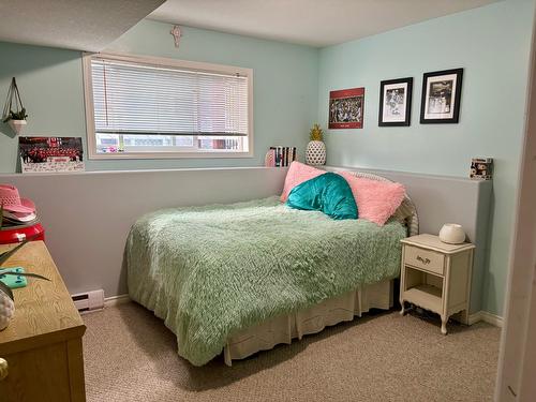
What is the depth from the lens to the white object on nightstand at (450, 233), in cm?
272.9
